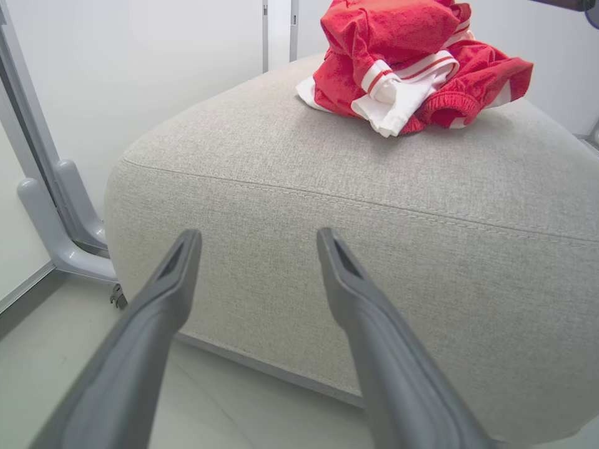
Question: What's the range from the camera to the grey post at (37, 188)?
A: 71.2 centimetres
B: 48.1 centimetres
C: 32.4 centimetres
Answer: B

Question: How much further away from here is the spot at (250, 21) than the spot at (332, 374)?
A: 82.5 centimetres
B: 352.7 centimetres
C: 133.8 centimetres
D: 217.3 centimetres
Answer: A

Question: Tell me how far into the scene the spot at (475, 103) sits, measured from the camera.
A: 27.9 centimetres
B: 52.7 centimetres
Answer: A

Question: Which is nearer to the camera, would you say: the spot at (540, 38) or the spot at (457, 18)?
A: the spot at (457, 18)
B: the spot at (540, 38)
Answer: A

